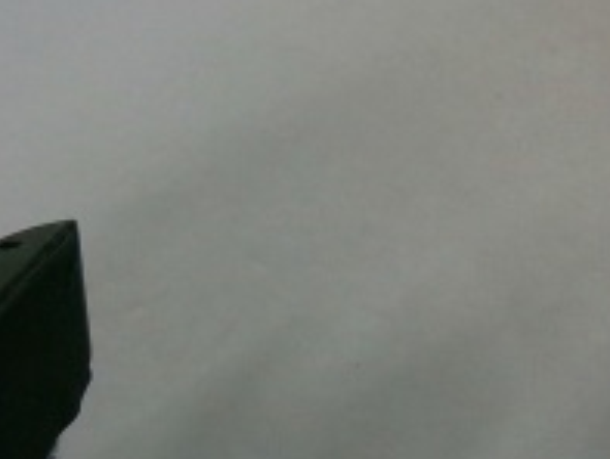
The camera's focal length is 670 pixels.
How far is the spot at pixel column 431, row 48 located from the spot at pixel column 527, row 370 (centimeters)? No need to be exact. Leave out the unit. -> 8
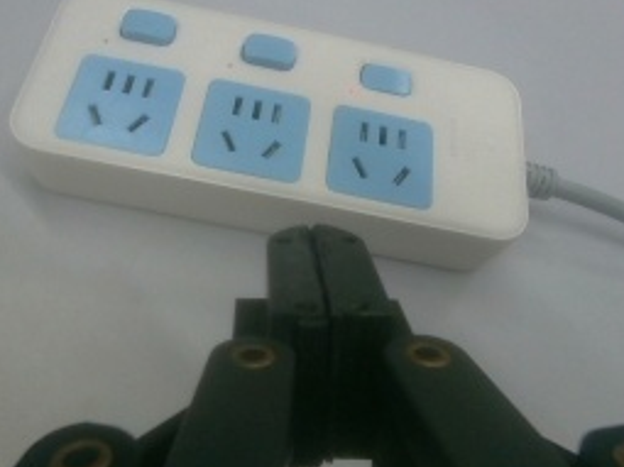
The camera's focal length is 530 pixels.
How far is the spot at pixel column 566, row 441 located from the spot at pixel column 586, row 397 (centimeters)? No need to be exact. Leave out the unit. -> 2
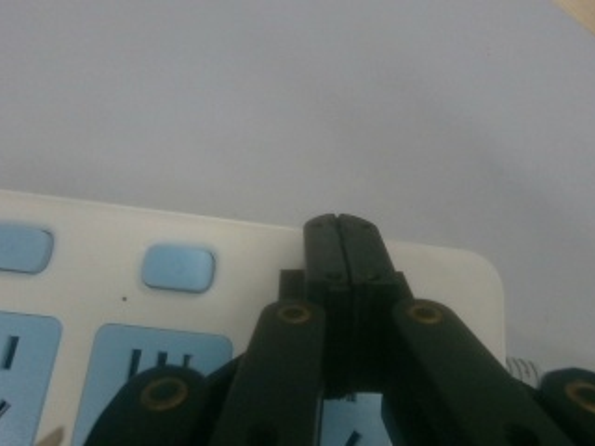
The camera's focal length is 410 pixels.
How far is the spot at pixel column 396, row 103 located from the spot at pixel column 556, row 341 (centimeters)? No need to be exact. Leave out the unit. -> 11
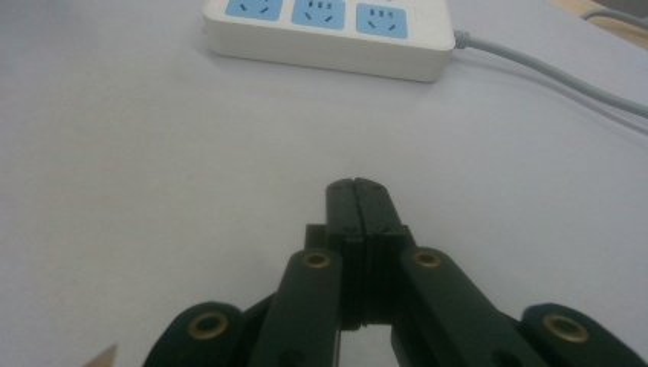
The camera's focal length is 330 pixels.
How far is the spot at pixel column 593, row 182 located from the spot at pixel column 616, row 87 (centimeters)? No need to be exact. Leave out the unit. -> 11
